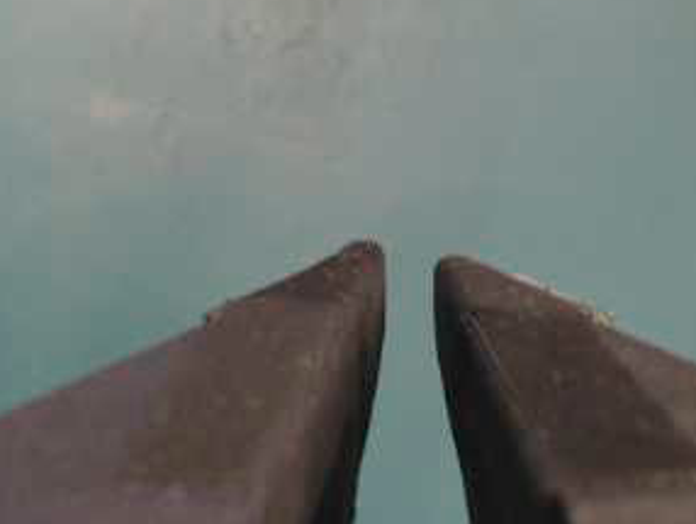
viewer distance to the spot at <534, 118> ... 0.31m
the spot at <45, 247> distance from viewpoint ... 0.29m
the spot at <361, 179> depth (from camera) ... 0.30m
greater camera distance (the spot at <388, 149>, the spot at <568, 400>) ... the spot at <388, 149>
the spot at <1, 296> depth value ... 0.28m
viewer distance to the spot at <195, 283> ... 0.29m
direct distance the spot at <361, 179>–the spot at <1, 296> ... 0.07m
